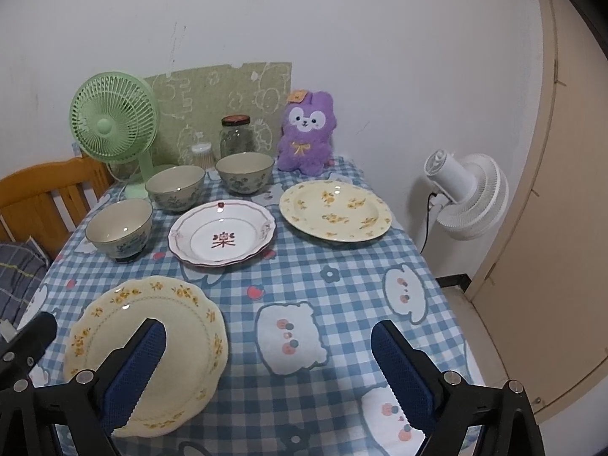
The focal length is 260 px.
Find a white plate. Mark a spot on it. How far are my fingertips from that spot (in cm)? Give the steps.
Where the fingertips would meet: pixel (270, 320), depth ≈ 12.9 cm
White plate: pixel (224, 232), depth ≈ 45.1 cm
Ahead = object depth - fingertip depth = 45.1 - 12.9 = 32.2 cm
Right of the fingertips ≈ -7.8 cm
Down from the fingertips ≈ -6.5 cm
Distance = sqrt(ahead^2 + right^2 + down^2) = sqrt(32.2^2 + (-7.8)^2 + (-6.5)^2) = 33.8 cm
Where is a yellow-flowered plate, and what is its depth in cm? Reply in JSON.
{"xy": [329, 209], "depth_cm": 49.6}
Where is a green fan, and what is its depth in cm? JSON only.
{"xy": [113, 118], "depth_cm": 39.7}
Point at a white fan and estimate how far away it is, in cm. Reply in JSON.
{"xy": [470, 202], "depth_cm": 56.9}
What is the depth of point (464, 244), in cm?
100.6
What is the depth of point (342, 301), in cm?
33.5
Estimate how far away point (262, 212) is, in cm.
45.1
